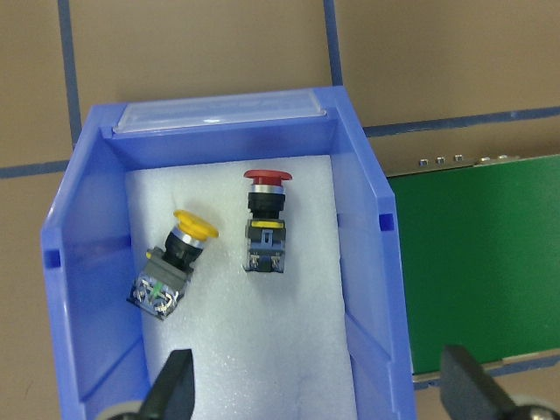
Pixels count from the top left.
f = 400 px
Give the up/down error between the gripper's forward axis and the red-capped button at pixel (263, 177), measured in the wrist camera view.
Up: 6.8 centimeters
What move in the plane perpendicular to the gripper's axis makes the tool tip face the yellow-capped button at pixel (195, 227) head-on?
Left: 7.8 centimeters and up: 3.1 centimeters
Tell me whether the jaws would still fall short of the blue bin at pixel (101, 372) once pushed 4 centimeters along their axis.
Yes
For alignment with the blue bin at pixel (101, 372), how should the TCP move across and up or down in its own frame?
Left: 12.9 centimeters and down: 5.7 centimeters
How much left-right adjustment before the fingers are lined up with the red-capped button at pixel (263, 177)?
Left: 2.7 centimeters
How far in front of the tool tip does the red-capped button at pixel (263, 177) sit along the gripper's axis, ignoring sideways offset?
15.4 centimeters
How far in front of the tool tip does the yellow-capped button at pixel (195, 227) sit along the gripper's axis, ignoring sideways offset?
14.6 centimeters
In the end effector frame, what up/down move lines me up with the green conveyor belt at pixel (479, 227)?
Up: 3.0 centimeters
